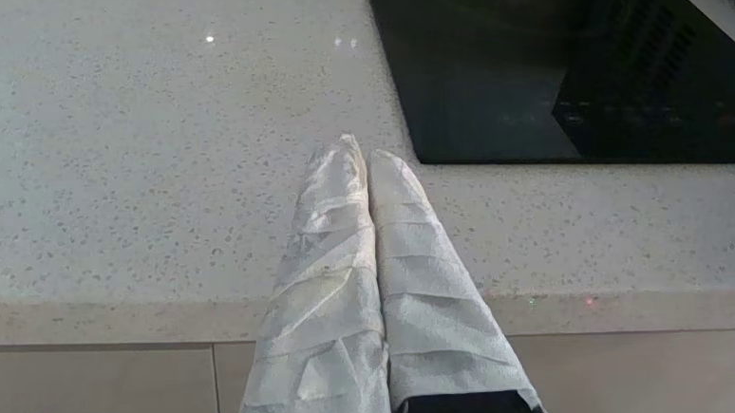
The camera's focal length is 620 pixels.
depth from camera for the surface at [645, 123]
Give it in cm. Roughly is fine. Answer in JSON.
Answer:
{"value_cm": 47}
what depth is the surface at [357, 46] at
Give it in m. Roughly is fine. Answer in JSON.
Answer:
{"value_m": 0.51}
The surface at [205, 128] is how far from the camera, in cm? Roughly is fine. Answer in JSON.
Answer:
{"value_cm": 41}
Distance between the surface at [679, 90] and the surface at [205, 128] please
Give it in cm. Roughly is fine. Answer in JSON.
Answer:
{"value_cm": 37}
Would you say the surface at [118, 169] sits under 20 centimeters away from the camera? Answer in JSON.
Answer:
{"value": false}
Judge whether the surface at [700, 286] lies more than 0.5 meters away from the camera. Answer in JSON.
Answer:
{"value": false}
